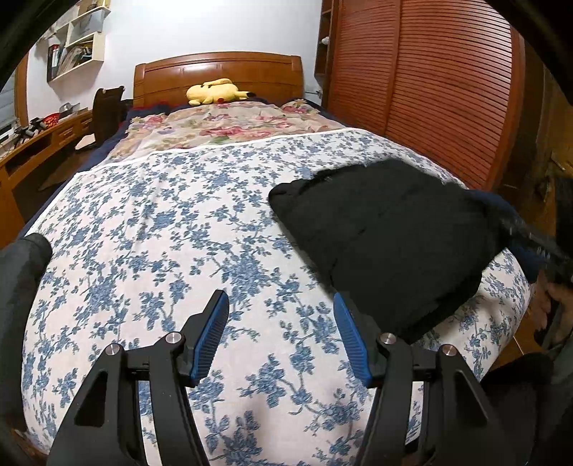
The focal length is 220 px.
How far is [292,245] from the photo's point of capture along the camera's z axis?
34.9 centimetres

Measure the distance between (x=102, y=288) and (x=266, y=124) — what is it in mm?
1065

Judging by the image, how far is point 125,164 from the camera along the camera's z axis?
61.8 centimetres

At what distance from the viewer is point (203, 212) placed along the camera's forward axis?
402 mm

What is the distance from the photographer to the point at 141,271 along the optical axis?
0.27m

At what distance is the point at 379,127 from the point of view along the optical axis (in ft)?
3.46

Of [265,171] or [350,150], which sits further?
[350,150]

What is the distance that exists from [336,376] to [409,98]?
1.18 meters

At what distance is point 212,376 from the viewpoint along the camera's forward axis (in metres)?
0.17

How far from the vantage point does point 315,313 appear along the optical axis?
0.815 feet

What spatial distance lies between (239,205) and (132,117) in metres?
1.48

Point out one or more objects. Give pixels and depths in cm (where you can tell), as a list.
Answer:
- yellow plush (215, 91): 132.6 cm
- slatted wardrobe (430, 90): 64.5 cm
- dark folded garment (400, 239)

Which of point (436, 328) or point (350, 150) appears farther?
point (350, 150)

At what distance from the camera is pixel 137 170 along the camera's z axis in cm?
55.3

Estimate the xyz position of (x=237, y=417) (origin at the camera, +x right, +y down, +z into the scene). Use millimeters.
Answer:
(-36, 150, 142)

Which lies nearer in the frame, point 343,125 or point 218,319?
point 218,319

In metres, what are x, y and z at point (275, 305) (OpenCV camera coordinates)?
(-0.005, 0.076, 0.253)

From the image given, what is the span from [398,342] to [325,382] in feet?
0.47
